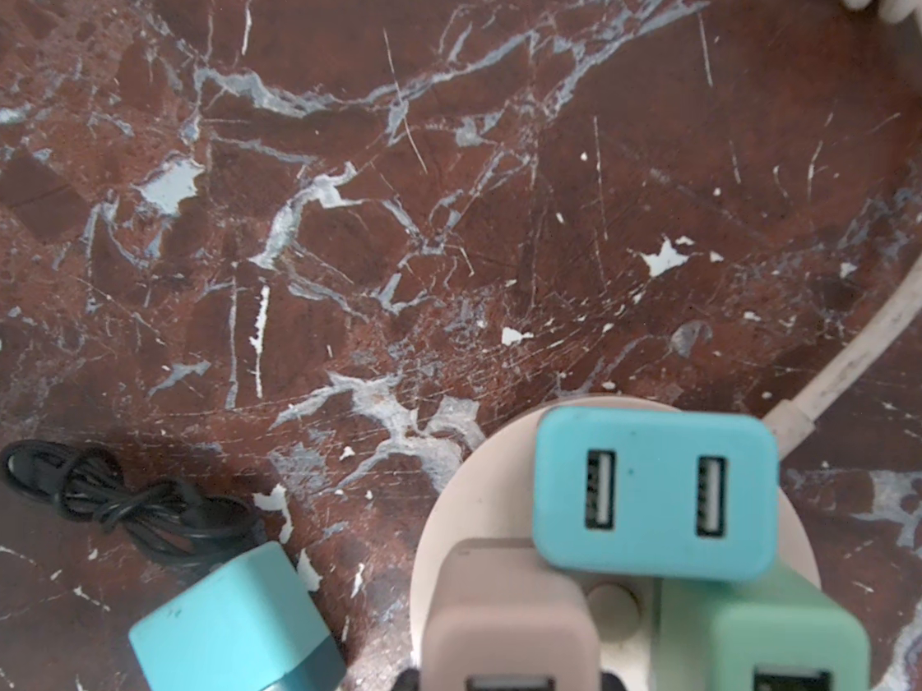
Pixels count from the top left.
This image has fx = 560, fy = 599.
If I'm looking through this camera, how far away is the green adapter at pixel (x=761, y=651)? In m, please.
0.087 meters or so.

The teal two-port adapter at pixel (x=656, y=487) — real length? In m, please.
It's about 0.040 meters long.

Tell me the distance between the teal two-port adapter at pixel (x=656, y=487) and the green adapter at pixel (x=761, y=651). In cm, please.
It comes to 2.8 centimeters.

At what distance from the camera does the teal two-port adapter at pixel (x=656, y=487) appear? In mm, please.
Looks like 92 millimeters.

